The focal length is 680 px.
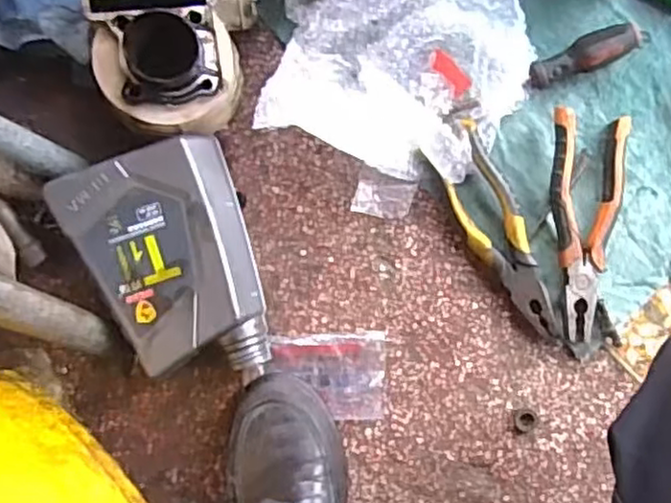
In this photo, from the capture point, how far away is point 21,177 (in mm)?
613

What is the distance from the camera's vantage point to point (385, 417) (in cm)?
59.8

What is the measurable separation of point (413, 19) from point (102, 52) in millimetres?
249

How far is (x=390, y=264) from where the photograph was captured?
601 millimetres

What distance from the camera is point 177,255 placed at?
0.565 m

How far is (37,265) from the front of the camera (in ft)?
2.052

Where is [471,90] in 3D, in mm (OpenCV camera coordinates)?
(120, -141, 584)

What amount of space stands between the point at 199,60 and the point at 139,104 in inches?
2.31

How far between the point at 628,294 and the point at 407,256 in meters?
0.199

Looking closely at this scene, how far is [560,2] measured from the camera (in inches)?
23.01

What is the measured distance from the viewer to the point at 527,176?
0.585 metres

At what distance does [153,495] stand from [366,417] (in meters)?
0.199

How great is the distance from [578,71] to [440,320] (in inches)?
9.76

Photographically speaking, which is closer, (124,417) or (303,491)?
(303,491)

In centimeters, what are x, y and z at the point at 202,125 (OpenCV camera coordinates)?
(-11.1, -10.8, 60.4)

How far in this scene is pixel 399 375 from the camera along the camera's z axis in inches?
23.51

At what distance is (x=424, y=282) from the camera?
597 millimetres

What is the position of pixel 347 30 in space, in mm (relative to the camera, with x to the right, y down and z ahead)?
(12, -186, 573)

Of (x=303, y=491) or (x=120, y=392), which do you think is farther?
(x=120, y=392)

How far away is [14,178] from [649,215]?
544mm

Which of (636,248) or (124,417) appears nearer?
(636,248)
